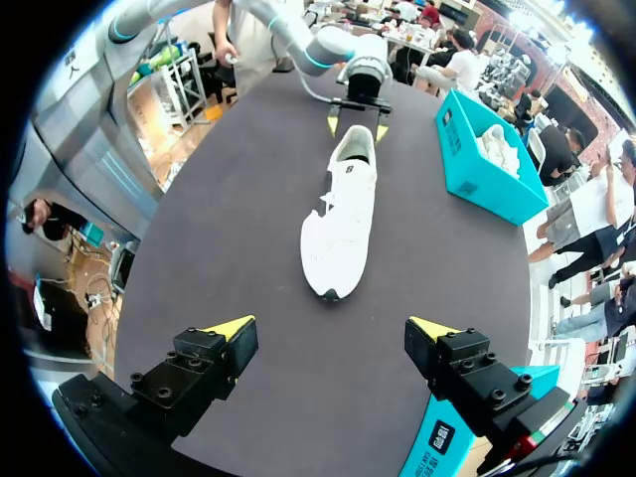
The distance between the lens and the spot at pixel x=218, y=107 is 1.51 metres.
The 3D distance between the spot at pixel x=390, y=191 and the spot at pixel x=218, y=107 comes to 2.07 metres.
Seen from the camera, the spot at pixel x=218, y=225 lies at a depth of 0.35 metres.
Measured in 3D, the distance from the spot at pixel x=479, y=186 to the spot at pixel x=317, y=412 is 0.56 metres.
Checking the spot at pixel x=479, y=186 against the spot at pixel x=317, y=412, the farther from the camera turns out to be the spot at pixel x=479, y=186.
